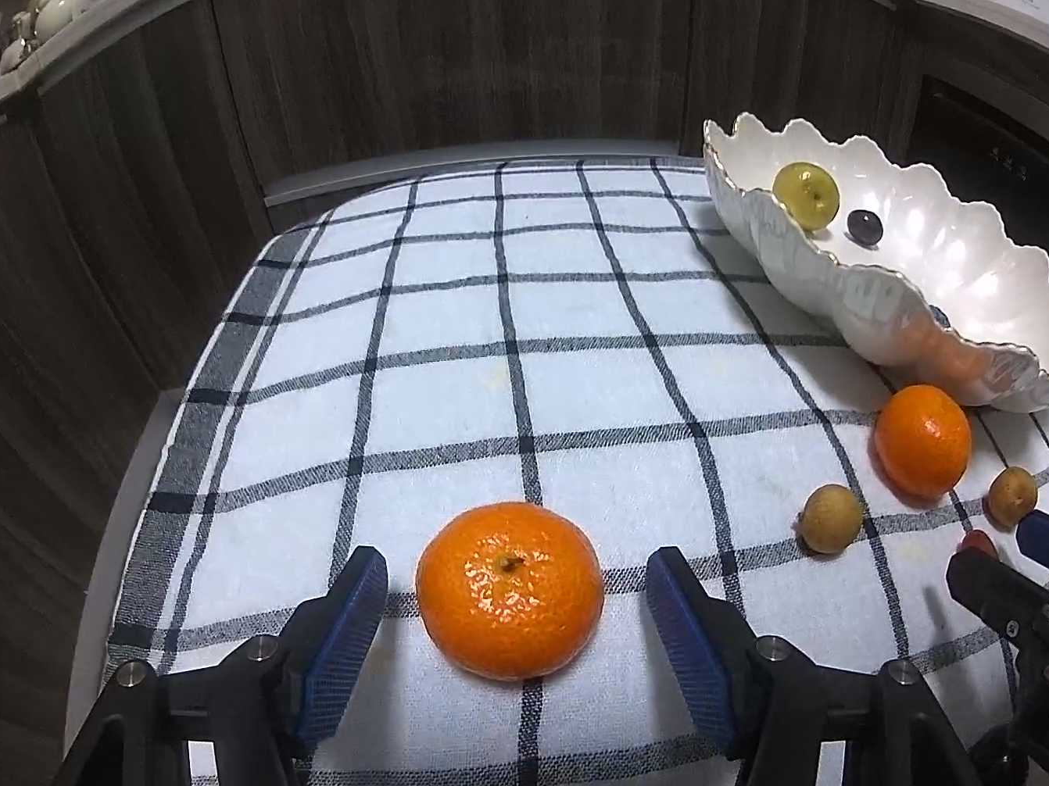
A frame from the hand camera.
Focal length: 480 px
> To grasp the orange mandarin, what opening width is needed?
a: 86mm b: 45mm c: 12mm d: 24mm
b: 45mm
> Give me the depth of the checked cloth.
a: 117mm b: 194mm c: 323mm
b: 194mm
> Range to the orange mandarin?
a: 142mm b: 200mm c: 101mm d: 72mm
c: 101mm
